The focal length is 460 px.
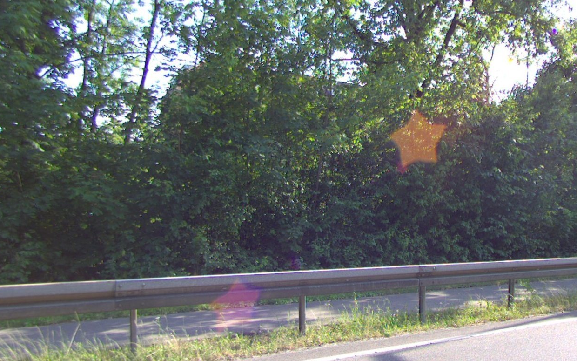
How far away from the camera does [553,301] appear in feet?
24.9

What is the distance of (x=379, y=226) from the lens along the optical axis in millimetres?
10694

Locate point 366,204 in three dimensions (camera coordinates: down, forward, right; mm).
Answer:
(559, 11023, 1907)

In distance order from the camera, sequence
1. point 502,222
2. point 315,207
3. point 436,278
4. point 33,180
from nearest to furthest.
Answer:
point 436,278 < point 315,207 < point 33,180 < point 502,222

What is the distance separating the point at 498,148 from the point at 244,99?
7326mm

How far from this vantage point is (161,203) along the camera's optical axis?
8552 mm

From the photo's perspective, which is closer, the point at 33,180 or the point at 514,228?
the point at 33,180

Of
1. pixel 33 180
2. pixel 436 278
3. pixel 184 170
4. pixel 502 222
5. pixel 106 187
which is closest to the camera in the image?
pixel 436 278

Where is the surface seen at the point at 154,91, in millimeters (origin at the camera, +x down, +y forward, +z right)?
(-1567, 8992, -2434)

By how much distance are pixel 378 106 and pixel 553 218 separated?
779cm

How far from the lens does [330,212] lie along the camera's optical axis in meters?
9.79

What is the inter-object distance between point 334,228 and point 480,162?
481 cm

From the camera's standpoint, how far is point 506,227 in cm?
1117

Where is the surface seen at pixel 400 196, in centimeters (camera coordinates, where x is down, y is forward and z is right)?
(37, 1086, 272)

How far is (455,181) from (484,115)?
179 cm

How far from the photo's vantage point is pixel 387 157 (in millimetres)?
11267

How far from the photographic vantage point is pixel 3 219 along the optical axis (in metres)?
8.25

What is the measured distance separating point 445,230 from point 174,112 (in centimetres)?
722

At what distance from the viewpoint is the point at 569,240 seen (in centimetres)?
1389

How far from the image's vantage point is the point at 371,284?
6139mm

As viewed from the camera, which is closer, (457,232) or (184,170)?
(184,170)

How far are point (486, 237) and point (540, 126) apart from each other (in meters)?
3.81

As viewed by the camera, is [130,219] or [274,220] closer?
[130,219]
